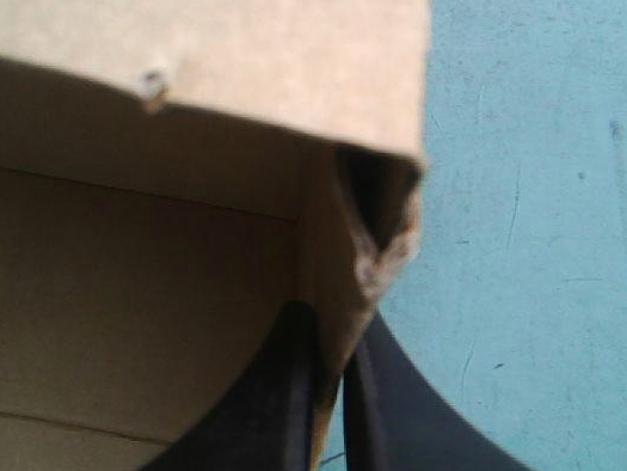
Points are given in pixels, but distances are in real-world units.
The spot at pixel <600, 77> lies at a distance from the spot at pixel <416, 269> of about 16.0 cm.
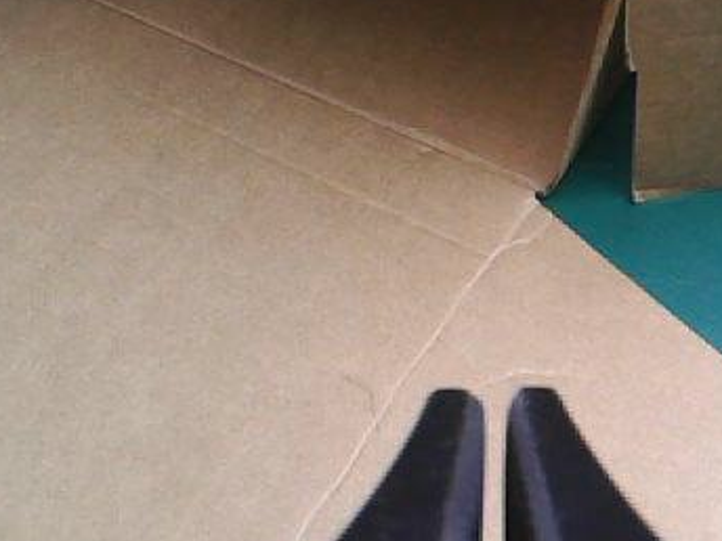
The spot at pixel <234, 179> lies at a distance from the spot at pixel <116, 162> of about 4.1 cm.
